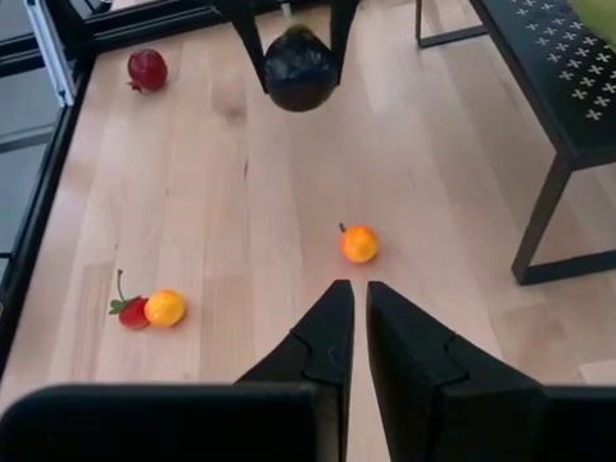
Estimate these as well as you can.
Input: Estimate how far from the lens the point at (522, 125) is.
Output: That's 40.1 centimetres.
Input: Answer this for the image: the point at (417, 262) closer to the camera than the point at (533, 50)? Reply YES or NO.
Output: NO
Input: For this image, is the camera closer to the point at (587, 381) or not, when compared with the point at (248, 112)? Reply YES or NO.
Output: YES
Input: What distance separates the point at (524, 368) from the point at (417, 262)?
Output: About 11.2 centimetres apart.
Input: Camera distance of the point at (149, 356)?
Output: That's 35.9 centimetres.
